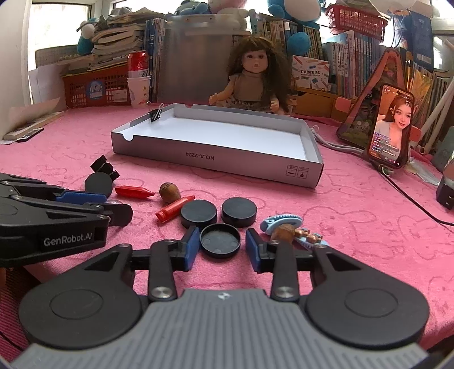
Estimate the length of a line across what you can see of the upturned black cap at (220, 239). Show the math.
Actual span ≈ 2.9 cm
Opposite edges: (220, 223), (220, 259)
Span in pixels = 259 - 223 = 36 px
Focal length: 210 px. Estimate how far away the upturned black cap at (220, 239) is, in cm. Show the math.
Distance from the camera = focal length · actual span / span in pixels = 210 · 2.9 / 36 = 16.9 cm
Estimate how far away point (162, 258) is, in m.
0.079
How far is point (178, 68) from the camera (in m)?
0.605
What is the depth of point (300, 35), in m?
0.497
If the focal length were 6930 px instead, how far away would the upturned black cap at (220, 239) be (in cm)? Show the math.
Distance from the camera = focal length · actual span / span in pixels = 6930 · 2.9 / 36 = 558.2 cm
